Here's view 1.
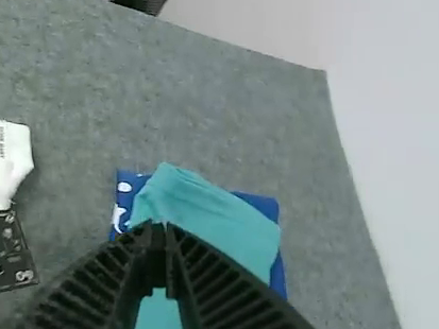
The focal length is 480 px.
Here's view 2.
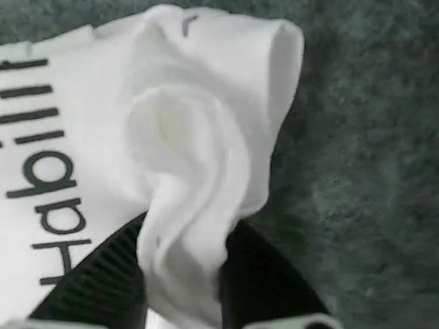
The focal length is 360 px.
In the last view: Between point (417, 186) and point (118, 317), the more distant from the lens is point (417, 186).
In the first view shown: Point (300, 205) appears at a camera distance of 58.6 centimeters.
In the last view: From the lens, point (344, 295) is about 12.7 centimeters away.
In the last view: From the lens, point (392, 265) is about 12.0 centimeters away.
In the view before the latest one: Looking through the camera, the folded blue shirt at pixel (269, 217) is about 49.9 centimeters away.
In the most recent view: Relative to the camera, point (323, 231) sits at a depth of 11.5 centimeters.
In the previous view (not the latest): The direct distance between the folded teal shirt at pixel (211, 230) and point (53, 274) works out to 13.8 centimeters.
